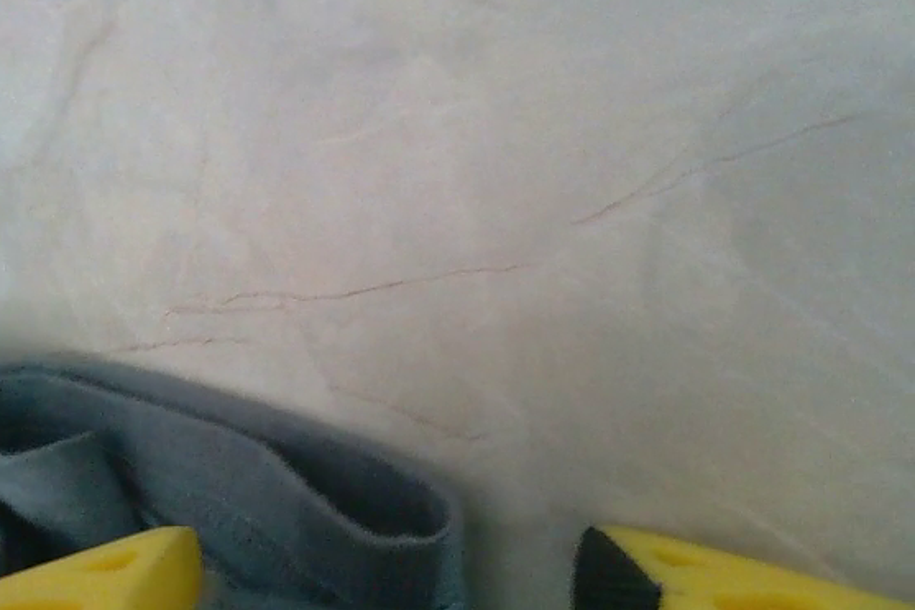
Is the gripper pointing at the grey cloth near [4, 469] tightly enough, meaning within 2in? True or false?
False.
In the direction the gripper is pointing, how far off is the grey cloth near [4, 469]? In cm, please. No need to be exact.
3cm in the pointing direction.
